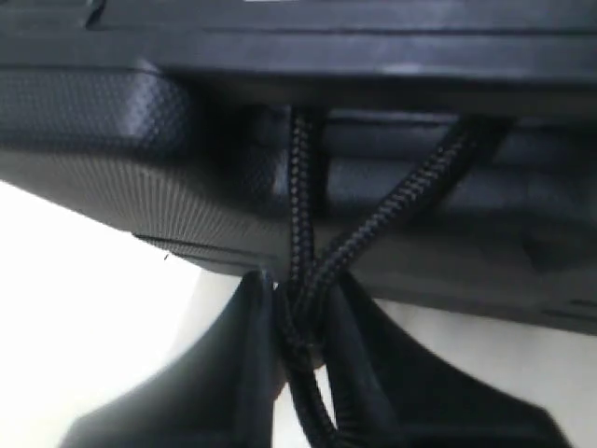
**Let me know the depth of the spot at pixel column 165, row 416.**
56 mm

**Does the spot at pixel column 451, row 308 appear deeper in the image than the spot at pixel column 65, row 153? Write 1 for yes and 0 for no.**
1

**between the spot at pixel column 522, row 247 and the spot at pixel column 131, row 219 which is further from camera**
The spot at pixel column 131, row 219

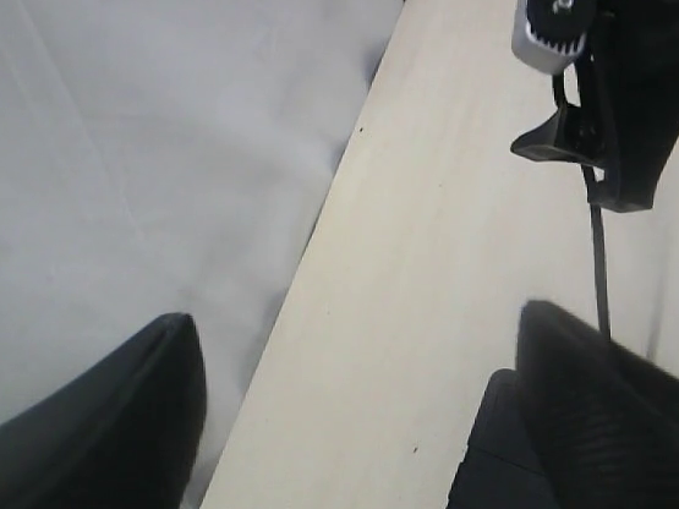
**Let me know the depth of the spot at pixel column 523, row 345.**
115 mm

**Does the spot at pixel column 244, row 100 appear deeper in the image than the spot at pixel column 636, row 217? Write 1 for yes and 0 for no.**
1

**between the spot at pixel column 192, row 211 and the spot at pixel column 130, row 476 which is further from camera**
The spot at pixel column 192, row 211

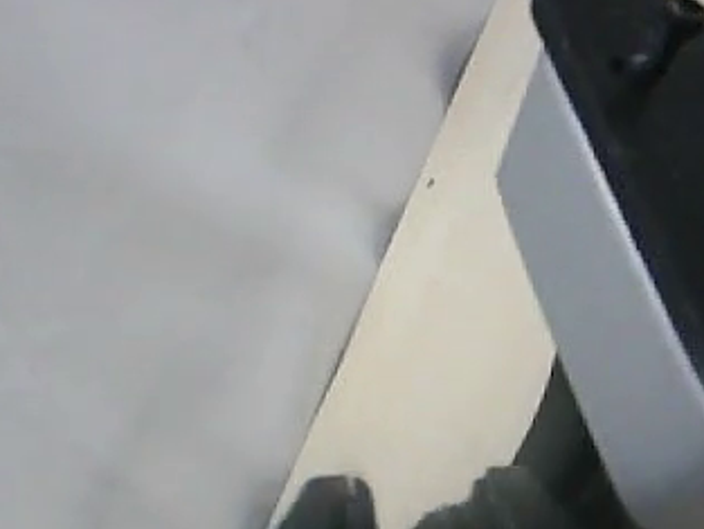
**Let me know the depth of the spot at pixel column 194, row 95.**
684 mm

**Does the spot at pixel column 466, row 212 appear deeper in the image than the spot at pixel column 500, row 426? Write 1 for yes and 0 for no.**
1

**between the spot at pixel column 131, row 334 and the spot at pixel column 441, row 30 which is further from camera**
The spot at pixel column 441, row 30

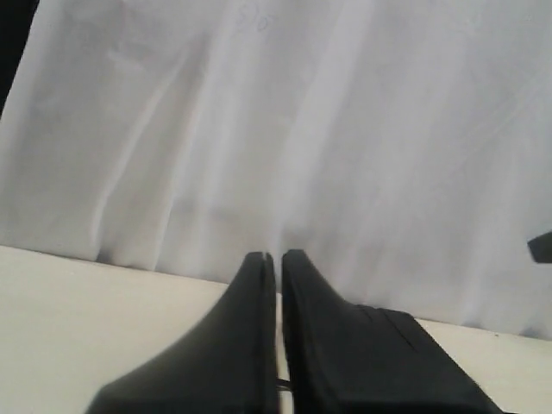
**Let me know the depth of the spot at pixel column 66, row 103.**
554 mm

